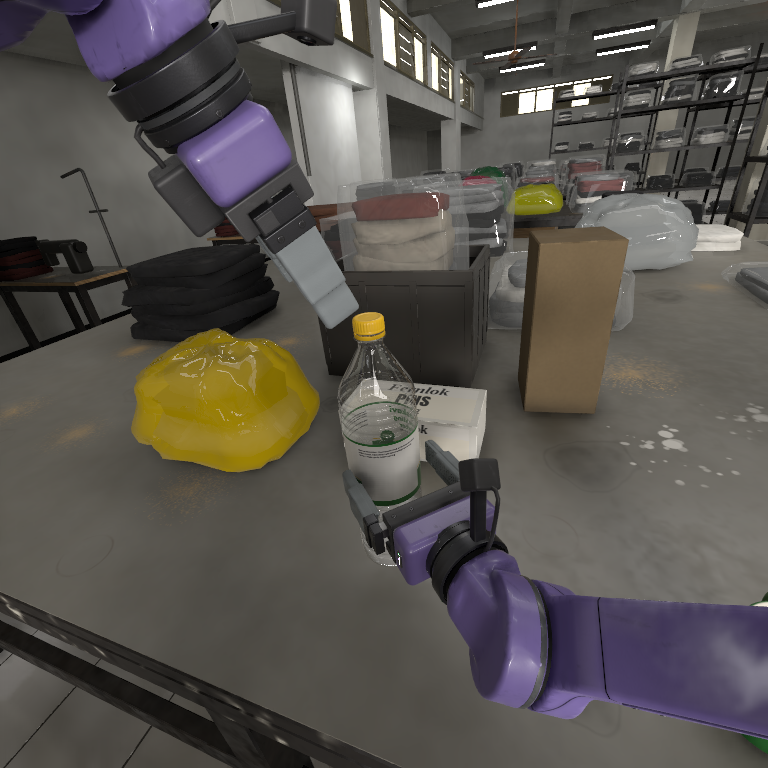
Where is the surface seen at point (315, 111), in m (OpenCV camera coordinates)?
(-0.791, -3.147, 4.529)

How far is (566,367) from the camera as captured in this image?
718 millimetres

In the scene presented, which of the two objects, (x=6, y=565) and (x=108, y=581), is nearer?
(x=108, y=581)

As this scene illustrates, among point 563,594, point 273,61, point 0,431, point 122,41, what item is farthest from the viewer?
point 273,61

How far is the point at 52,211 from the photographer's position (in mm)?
3890

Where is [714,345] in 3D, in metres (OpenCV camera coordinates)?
(0.805, -0.094, 0.956)

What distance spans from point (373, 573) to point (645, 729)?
29.3 cm

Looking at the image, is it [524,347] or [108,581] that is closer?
[108,581]

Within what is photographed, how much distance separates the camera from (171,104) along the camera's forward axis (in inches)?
7.38

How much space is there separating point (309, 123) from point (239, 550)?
5065mm

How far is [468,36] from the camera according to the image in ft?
29.926

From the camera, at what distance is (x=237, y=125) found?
7.49 inches

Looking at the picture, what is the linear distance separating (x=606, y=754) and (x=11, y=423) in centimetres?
124.7

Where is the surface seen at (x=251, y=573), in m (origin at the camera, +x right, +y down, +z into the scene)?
(-0.173, 0.248, 0.513)

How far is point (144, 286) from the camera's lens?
133.0 centimetres

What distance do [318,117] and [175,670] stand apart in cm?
543.5

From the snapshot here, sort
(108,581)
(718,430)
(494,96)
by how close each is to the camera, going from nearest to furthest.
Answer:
(108,581) → (718,430) → (494,96)

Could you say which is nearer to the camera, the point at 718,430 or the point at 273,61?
the point at 718,430

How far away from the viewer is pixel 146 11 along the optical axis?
0.164 m

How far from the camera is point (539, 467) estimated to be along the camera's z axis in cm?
63.8

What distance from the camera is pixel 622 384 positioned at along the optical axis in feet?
2.746

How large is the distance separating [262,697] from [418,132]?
17.272 metres

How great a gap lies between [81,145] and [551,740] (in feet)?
18.741
